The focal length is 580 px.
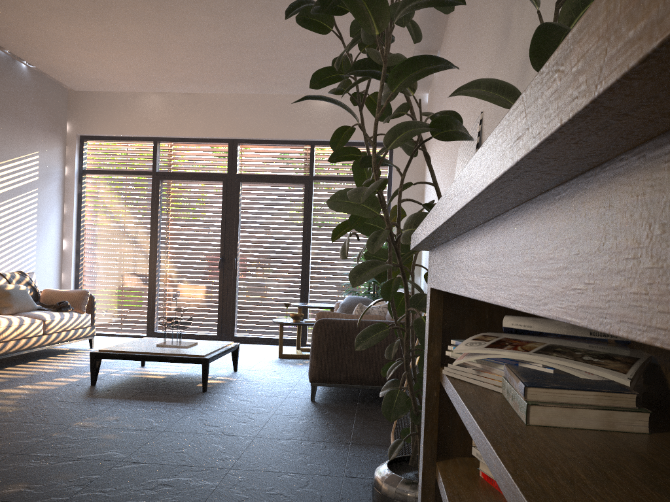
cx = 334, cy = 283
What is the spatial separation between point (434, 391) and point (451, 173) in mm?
3627

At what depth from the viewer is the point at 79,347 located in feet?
23.7

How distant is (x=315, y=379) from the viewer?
4.73 metres

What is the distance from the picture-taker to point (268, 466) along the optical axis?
10.3ft

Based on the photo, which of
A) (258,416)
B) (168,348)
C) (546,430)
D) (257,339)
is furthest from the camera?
(257,339)

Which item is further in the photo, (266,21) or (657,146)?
(266,21)

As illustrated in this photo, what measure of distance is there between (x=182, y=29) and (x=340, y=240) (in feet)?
11.5

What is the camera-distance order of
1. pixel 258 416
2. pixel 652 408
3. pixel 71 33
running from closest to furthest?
1. pixel 652 408
2. pixel 258 416
3. pixel 71 33

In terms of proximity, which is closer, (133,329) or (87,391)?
(87,391)

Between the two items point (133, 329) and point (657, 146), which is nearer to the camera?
point (657, 146)

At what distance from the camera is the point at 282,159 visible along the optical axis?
27.2 ft

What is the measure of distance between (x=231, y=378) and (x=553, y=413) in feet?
16.2

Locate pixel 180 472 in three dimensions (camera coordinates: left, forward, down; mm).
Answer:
(793, 2983, 979)

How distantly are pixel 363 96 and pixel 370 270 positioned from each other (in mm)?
1033

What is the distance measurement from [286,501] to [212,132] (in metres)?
6.52

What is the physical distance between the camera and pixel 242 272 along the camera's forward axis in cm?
835

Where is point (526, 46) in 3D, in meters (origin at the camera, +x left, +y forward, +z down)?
(-0.76, 2.31, -0.95)

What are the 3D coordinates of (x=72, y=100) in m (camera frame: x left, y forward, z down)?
(3.78, 8.34, -2.63)

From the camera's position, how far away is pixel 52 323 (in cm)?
624

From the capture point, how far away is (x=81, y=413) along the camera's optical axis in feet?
13.4

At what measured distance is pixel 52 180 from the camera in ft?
26.4

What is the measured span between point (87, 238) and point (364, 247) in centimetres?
739

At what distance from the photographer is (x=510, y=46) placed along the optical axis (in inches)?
103
